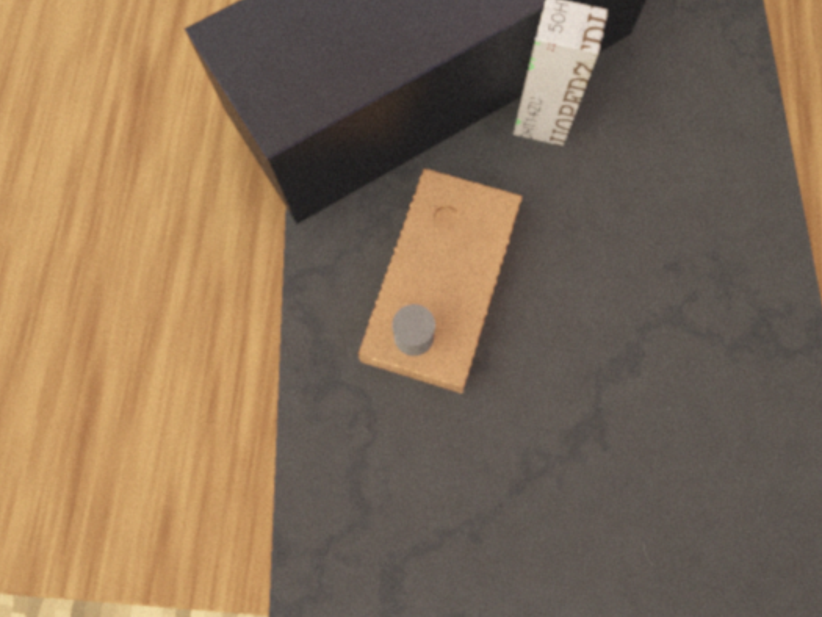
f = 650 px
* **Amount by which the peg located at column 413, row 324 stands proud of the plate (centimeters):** 2.3 centimeters
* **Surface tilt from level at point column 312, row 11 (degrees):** 0°
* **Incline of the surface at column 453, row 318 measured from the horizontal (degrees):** 0°
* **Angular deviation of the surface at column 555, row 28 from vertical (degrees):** 90°
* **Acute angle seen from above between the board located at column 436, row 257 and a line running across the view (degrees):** 72°
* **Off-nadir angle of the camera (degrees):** 17°
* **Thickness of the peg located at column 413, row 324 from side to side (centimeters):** 2.1 centimeters
